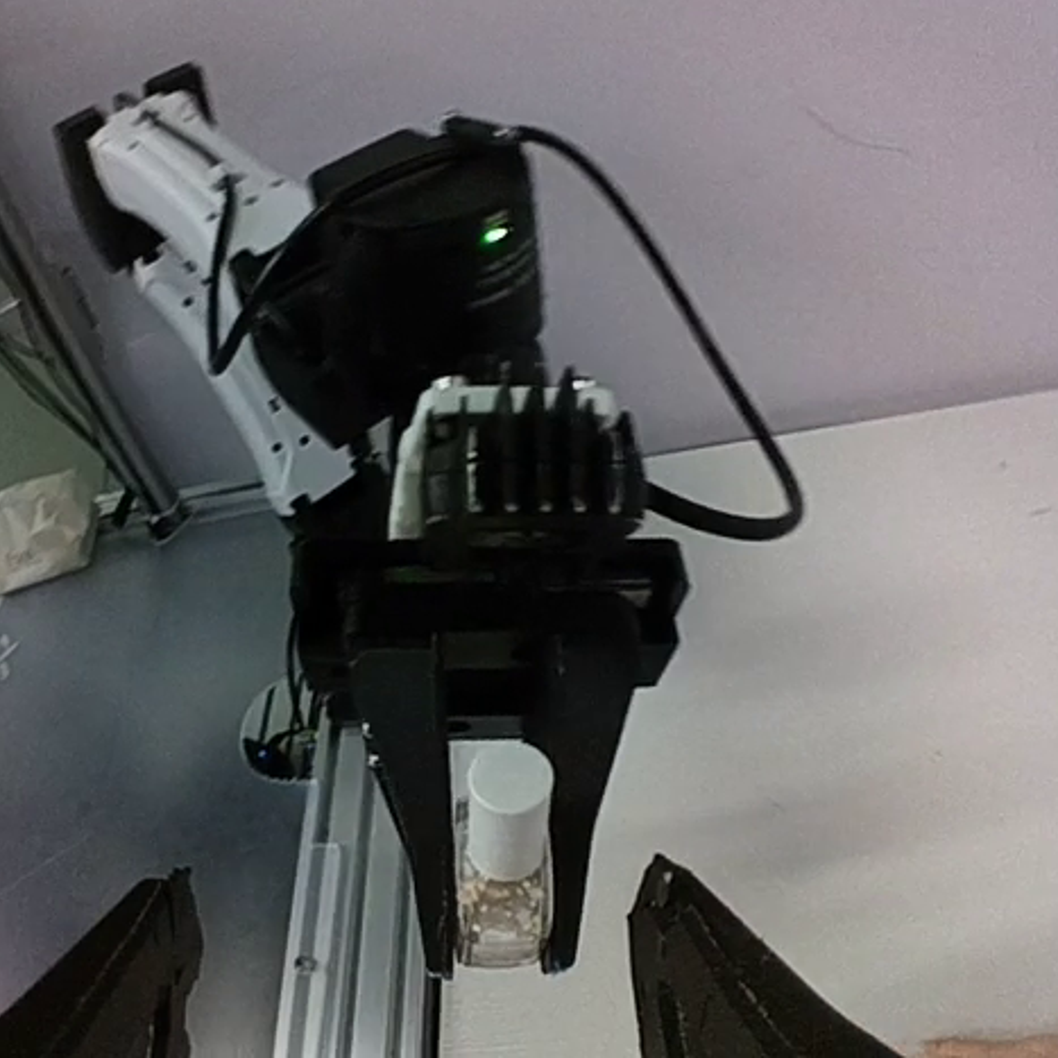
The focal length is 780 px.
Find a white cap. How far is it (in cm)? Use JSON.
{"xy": [513, 775], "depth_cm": 14.1}
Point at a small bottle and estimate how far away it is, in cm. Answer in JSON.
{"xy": [504, 821], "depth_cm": 13.9}
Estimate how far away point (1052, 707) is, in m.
0.40
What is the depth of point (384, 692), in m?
0.17
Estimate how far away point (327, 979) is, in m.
0.41
